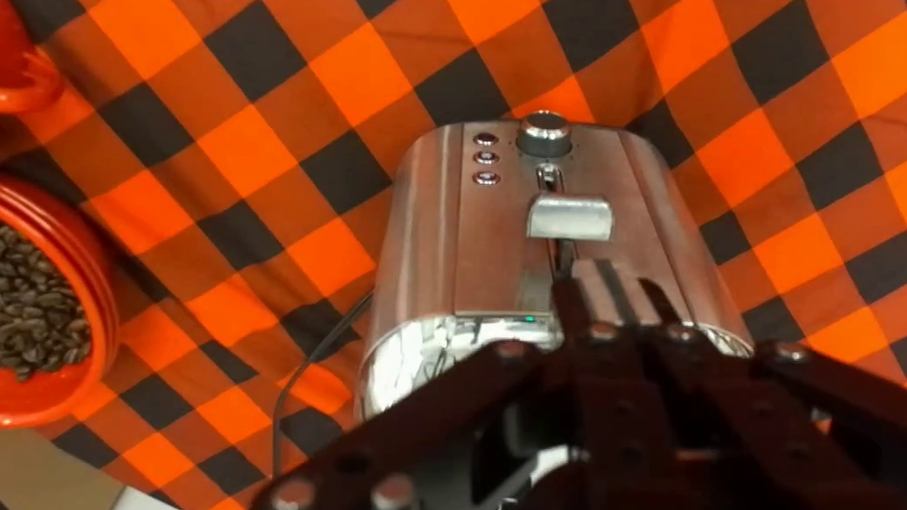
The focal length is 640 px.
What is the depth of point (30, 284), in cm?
36.2
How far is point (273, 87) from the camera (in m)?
0.35
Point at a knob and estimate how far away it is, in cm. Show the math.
Location: (545, 131)
Edge pixels: (517, 134), (569, 134)
Size in pixels = 569 - 517 = 52 px
Physical size ≈ 2.5 cm
Distance = focal length × physical size / size in pixels = 640 × 2.5 / 52 = 30.8 cm
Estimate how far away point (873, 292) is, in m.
0.41
